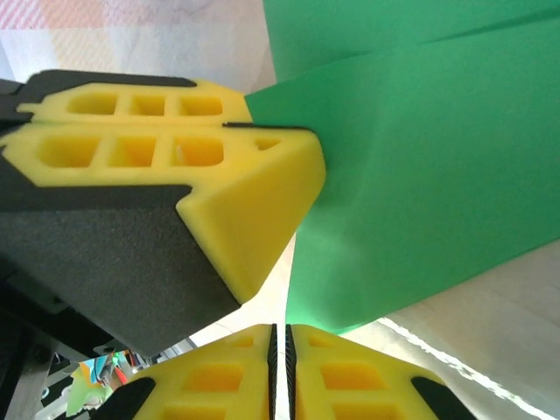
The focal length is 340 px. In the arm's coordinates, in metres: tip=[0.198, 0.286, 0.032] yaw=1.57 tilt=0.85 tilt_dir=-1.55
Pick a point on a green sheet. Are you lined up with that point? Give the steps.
Green sheet: pixel (438, 133)
Going straight down, the gripper lands at: (335, 302)
Offset right in the picture ~ 0.022 m
Offset up in the picture ~ 0.057 m
Picture right, in the arm's axes = (cos(yaw), sin(yaw)) = (cos(1.57), sin(1.57)) = (0.001, 1.000)
Picture up, in the arm's axes = (-sin(yaw), cos(yaw)) = (-1.000, 0.001)
Move = offset right * picture right + offset up * picture up = 0.022 * (0.001, 1.000) + 0.057 * (-1.000, 0.001) = (-0.057, 0.022) m
New position = tip + move = (0.198, 0.286) + (-0.057, 0.022) = (0.141, 0.308) m
Distance to move = sqrt((-0.057)**2 + 0.022**2) = 0.061 m
Lined up (within 0.02 m)? 0.061 >= 0.02, so no
